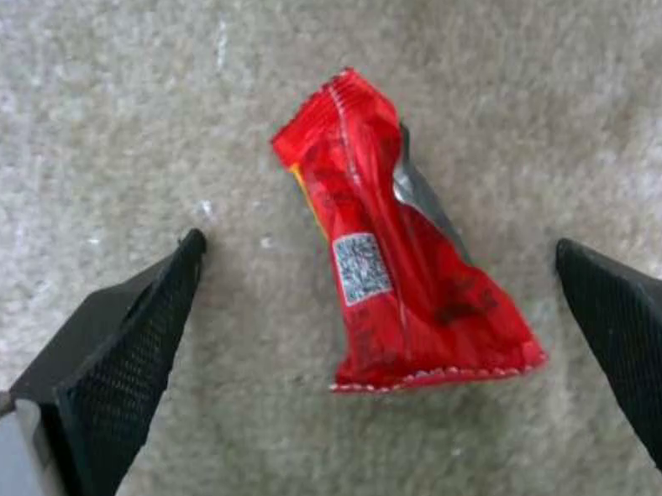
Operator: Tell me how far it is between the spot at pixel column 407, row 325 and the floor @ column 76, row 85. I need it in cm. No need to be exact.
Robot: Around 11 cm, point to point.
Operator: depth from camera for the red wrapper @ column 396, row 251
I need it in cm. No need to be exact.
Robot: The depth is 10 cm.
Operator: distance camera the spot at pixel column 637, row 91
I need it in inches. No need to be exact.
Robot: Roughly 5 in from the viewpoint.
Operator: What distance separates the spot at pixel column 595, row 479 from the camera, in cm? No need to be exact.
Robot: About 10 cm from the camera.
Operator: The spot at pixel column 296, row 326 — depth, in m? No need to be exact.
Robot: Looks like 0.11 m.
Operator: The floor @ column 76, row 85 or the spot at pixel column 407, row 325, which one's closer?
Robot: The closer one is the spot at pixel column 407, row 325.
